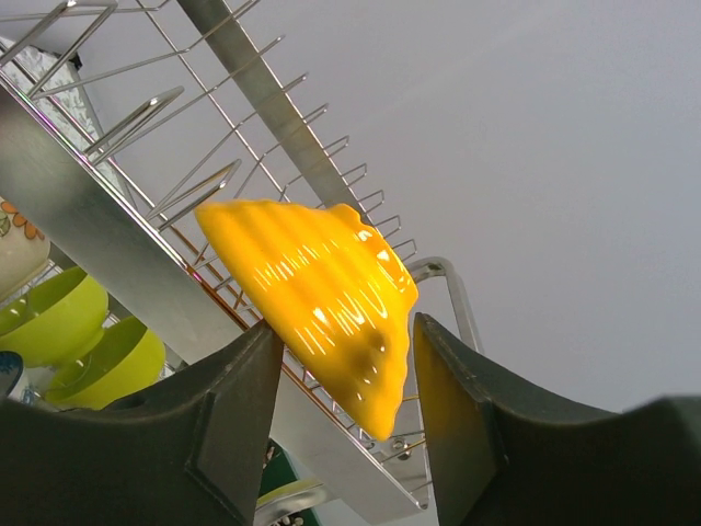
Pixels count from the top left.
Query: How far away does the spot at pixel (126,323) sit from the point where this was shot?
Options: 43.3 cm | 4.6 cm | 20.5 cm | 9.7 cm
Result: 43.3 cm
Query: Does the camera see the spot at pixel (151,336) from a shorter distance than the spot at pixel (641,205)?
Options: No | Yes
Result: Yes
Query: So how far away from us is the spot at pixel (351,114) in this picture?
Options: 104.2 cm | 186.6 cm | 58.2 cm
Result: 58.2 cm
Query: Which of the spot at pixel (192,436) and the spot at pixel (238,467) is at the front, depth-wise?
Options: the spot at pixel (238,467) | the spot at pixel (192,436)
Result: the spot at pixel (192,436)
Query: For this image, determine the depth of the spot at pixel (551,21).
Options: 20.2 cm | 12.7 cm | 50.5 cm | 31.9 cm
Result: 50.5 cm
